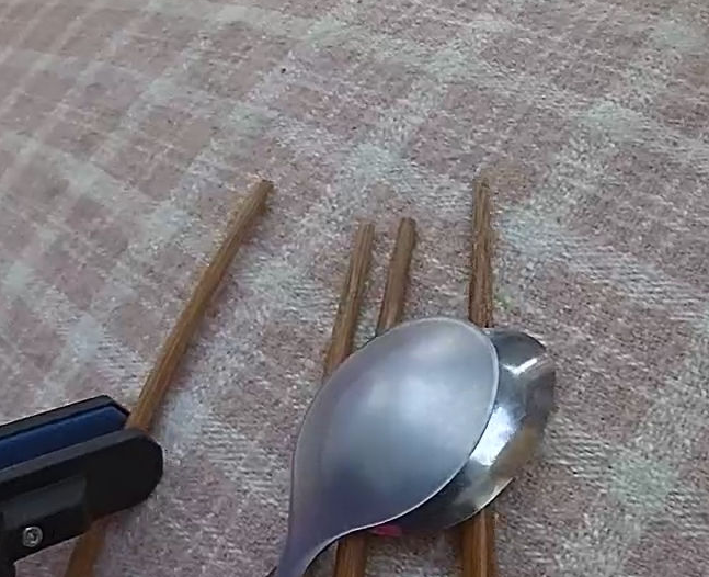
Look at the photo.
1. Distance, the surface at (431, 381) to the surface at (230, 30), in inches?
about 6.3 inches
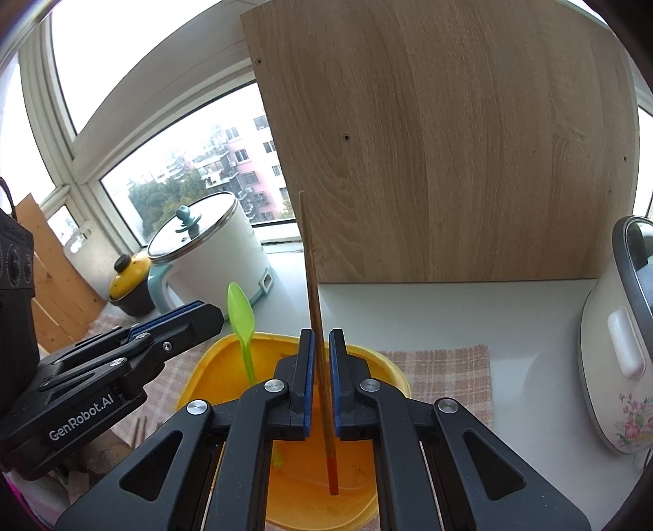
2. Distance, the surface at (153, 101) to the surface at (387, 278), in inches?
about 19.1 inches
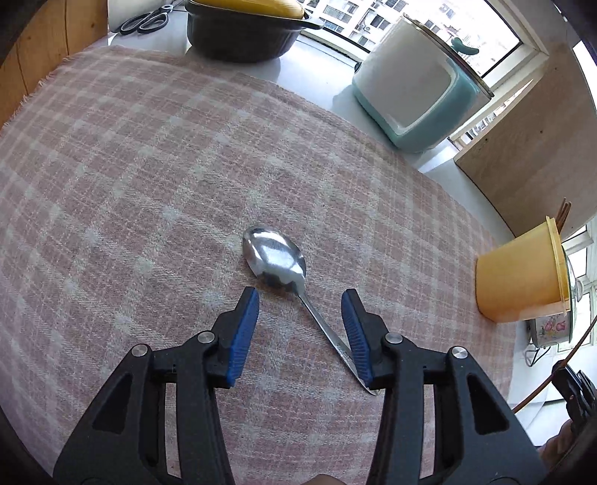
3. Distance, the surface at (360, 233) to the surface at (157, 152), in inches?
about 7.0 inches
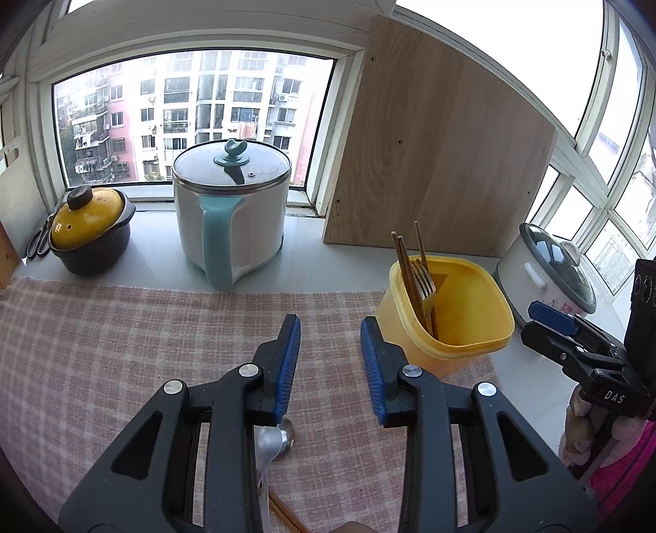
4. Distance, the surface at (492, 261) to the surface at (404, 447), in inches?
about 21.0 inches
